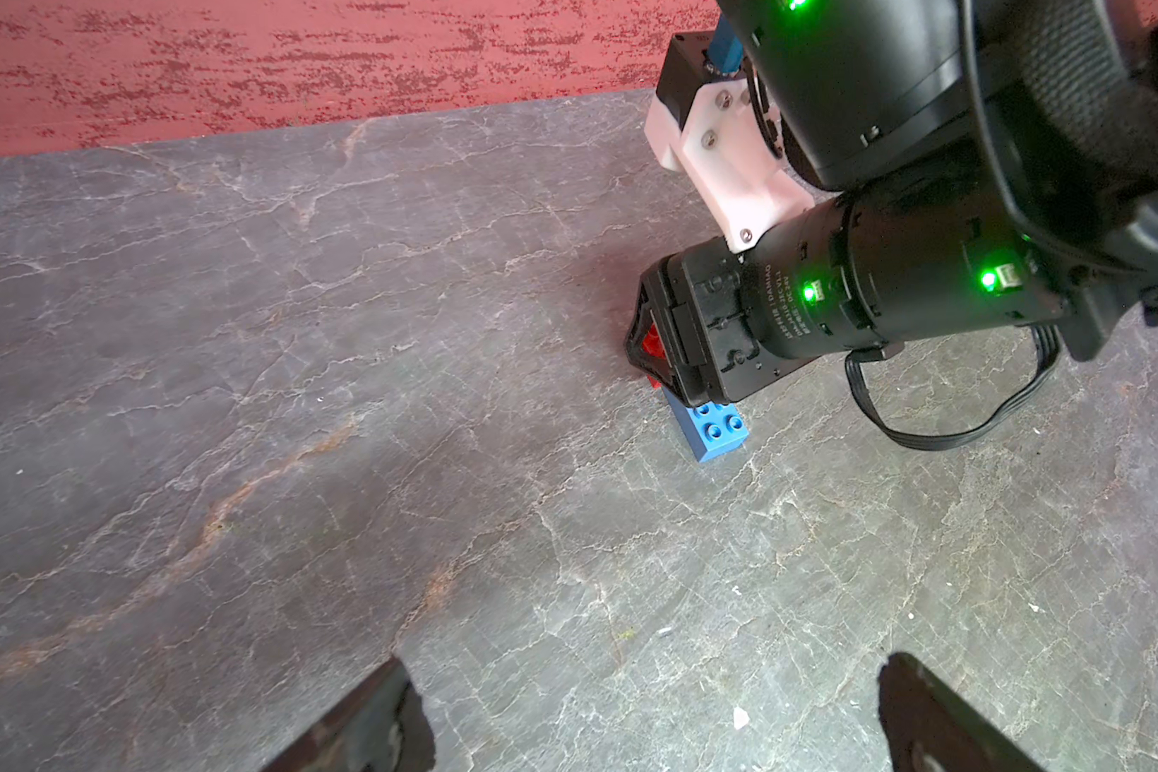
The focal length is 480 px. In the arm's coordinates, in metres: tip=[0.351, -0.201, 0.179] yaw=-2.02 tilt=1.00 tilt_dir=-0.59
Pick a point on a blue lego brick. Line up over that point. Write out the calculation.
Blue lego brick: pixel (711, 424)
Going straight down, the gripper lands at: (578, 691)
Offset right in the picture ≈ 0.072 m
Offset up in the picture ≈ 0.137 m
Picture right, in the arm's axes = (cos(yaw), sin(yaw)) = (cos(-2.02), sin(-2.02)) = (-0.434, -0.901)
Picture up, in the arm's axes = (-sin(yaw), cos(yaw)) = (0.901, -0.434)
Move = offset right · picture right + offset up · picture up = 0.072 · (-0.434, -0.901) + 0.137 · (0.901, -0.434) = (0.092, -0.124) m
Goal = tip + move = (0.351, -0.201) + (0.092, -0.124) = (0.443, -0.325) m
Length of the move = √(0.092² + (-0.124)²) = 0.154 m
Lined up before moving (within 0.02 m)? 0.154 ≥ 0.02, so no
